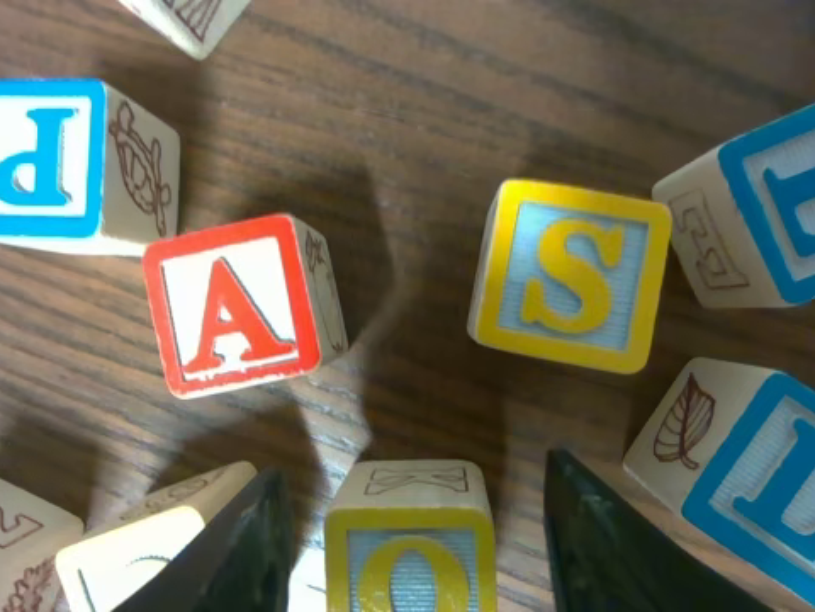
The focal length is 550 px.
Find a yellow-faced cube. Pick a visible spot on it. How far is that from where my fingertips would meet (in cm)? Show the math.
Where the fingertips would meet: pixel (397, 506), depth ≈ 9.5 cm
Yellow-faced cube: pixel (410, 527), depth ≈ 9.5 cm
Forward = object depth − fingertip depth = 9.5 − 9.5 = 0.0 cm
Right of the fingertips ≈ 0.2 cm
Down from the fingertips ≈ 0.4 cm
Straight-line distance = √(forward² + right² + down²) = √(0.0² + 0.2² + 0.4²) = 0.4 cm
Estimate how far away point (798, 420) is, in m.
0.092
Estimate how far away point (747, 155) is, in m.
0.094
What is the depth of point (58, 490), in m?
0.133
